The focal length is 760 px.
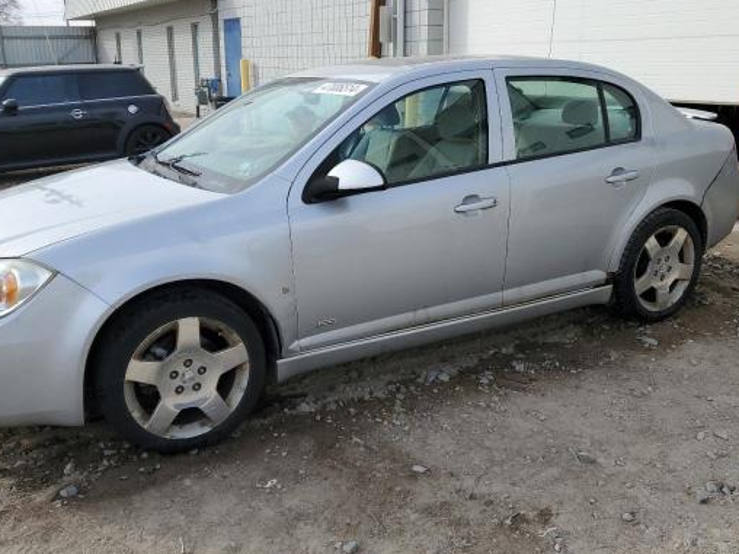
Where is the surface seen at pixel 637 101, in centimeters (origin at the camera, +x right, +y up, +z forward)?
(154, 101, 445)

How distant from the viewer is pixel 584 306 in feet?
14.7

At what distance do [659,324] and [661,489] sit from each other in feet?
6.04

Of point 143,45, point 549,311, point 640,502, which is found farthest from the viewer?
point 143,45

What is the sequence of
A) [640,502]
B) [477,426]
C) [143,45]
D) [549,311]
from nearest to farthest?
[640,502]
[477,426]
[549,311]
[143,45]

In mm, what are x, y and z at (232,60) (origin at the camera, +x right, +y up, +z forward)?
(-3279, 5168, 18002)

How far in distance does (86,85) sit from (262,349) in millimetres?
8512

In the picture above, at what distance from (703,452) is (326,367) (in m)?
1.72

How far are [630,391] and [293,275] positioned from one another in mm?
1872

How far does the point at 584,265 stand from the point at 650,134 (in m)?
0.89

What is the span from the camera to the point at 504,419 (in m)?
3.66

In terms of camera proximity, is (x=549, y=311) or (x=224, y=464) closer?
(x=224, y=464)

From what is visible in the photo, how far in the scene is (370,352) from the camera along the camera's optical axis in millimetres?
3635

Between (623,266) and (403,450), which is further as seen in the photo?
(623,266)

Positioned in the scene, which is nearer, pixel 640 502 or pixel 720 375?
pixel 640 502

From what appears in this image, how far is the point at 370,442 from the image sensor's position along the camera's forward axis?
11.3 feet

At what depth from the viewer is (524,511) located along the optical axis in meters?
2.96

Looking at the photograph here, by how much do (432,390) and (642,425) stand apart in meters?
1.00

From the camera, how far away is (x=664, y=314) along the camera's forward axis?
473 cm

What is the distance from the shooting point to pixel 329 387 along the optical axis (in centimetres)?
393

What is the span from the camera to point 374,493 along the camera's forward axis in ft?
10.0

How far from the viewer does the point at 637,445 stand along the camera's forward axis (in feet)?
11.3

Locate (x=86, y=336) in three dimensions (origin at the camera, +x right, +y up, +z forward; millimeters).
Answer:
(-1097, -231, 2912)
